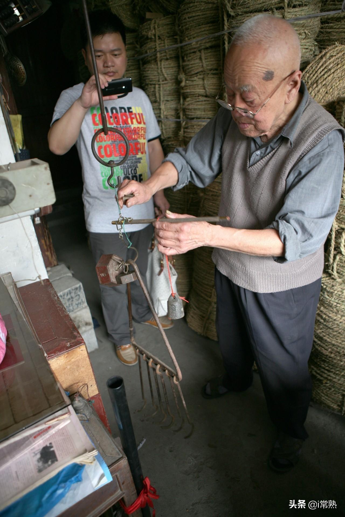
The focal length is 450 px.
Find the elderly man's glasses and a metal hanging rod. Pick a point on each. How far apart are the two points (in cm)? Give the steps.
Elderly man's glasses: at (241, 109), depth ≈ 124.6 cm
Metal hanging rod: at (173, 220), depth ≈ 121.5 cm
Offset across the image ≈ 36.6 cm
Depth offset = 124.6 - 121.5 = 3.1 cm
Straight-line distance = √(offset across the image² + depth offset²) = √(36.6² + 3.1²) = 36.7 cm
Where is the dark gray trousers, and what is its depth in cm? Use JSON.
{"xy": [269, 345], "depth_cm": 154.6}
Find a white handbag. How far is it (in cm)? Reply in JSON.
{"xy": [159, 279], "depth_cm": 229.5}
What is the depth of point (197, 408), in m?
1.96
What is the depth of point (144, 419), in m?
1.92
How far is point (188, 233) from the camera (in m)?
1.24
